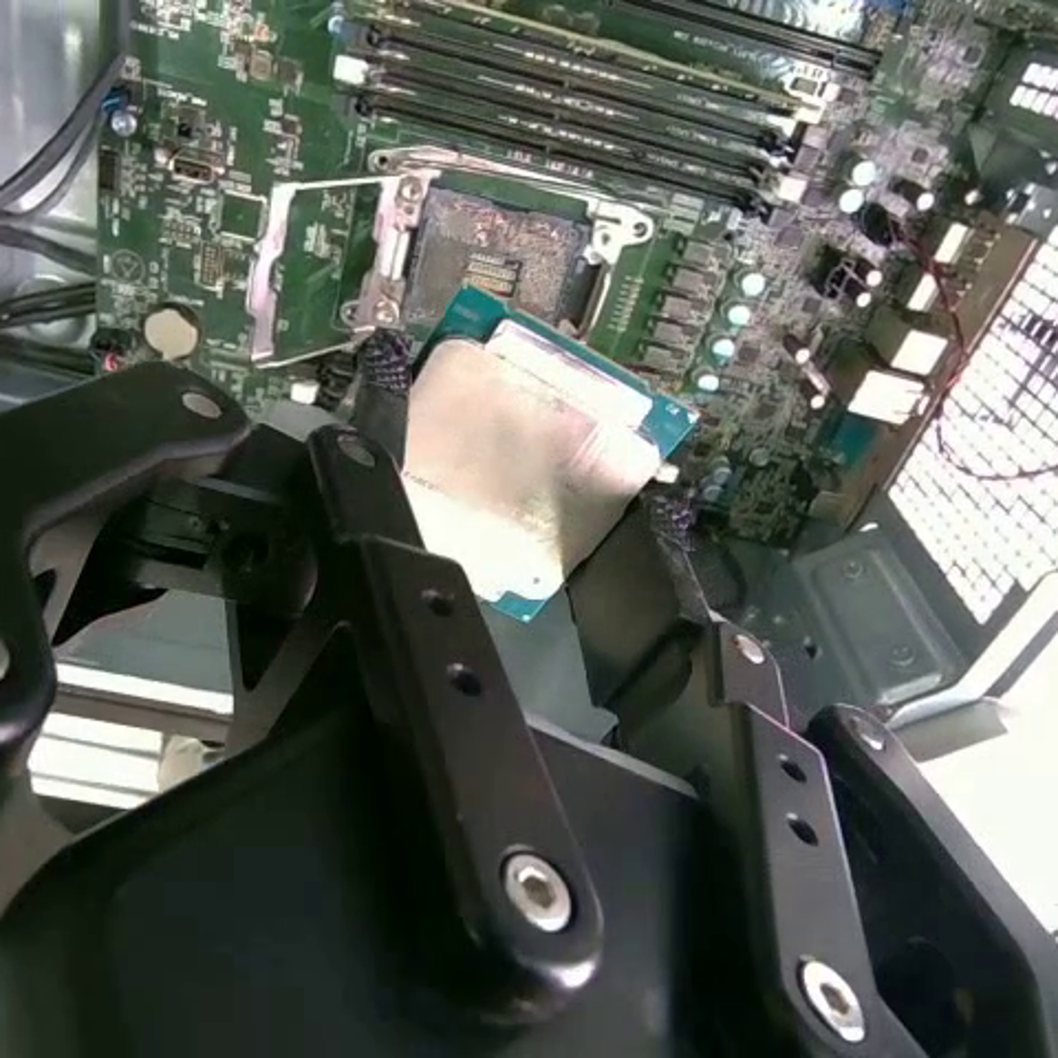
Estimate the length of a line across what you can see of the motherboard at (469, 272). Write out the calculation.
Physical size ≈ 29.8 cm
Opposite edges: (102, 272), (922, 272)
Apparent size = 922 − 102 = 820 px
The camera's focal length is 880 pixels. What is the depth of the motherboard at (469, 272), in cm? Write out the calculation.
Depth = focal length × physical size ÷ apparent size = 880 × 29.8 ÷ 820 = 32.0 cm
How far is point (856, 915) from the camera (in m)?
0.08
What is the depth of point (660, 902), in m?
0.07
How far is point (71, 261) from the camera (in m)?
0.34
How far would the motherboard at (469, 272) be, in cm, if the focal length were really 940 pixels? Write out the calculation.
Depth = focal length × physical size ÷ apparent size = 940 × 29.8 ÷ 820 = 34.2 cm
